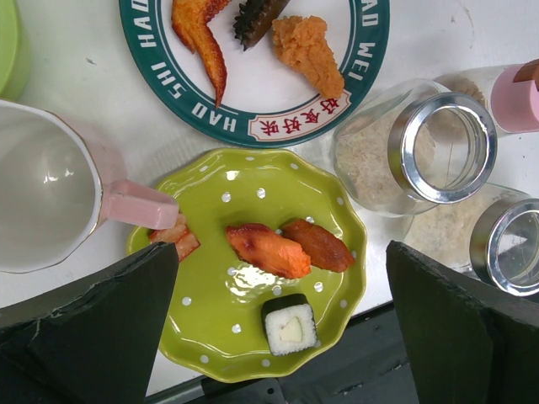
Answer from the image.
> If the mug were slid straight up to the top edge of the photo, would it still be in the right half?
no
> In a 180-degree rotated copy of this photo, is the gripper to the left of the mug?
yes
